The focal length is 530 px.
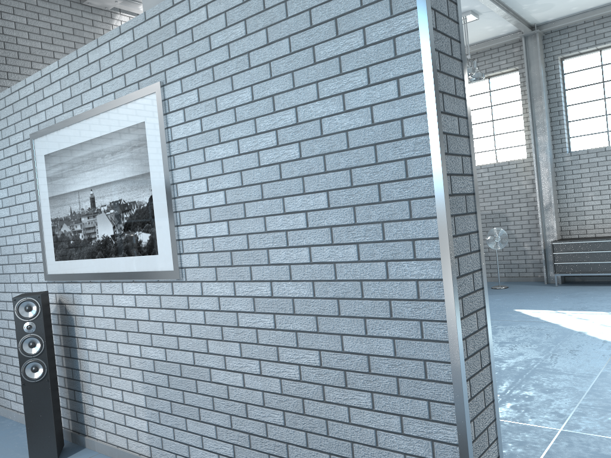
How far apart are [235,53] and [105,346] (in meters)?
1.96

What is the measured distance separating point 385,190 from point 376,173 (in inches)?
2.8

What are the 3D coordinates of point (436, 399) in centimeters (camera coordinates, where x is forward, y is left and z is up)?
(186, -46, -60)

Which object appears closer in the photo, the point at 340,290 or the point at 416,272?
the point at 416,272

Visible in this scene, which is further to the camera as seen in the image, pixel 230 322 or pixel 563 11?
pixel 563 11

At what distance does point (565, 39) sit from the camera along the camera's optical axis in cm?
810

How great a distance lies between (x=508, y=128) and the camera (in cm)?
892

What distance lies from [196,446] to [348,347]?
3.90 ft

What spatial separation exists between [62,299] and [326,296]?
7.24 feet

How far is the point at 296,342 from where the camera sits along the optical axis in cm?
226

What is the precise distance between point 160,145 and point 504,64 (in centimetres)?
755

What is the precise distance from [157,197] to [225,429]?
1225mm

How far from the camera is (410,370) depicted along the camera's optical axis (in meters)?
1.92

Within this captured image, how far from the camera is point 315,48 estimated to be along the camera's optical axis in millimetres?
2084

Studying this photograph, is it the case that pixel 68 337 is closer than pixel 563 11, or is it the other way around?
pixel 68 337

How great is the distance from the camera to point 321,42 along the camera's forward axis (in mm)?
2063

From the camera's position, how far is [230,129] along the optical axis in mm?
2414

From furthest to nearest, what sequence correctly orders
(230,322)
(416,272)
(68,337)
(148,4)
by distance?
(68,337)
(148,4)
(230,322)
(416,272)

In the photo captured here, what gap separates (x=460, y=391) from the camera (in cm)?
180

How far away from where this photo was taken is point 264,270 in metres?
2.34

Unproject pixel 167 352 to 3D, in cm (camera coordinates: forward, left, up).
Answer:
(284, 74, -66)

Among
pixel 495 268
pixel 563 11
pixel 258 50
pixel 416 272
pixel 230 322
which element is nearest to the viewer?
pixel 416 272

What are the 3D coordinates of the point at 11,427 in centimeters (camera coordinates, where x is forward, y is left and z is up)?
(400, 222, -150)
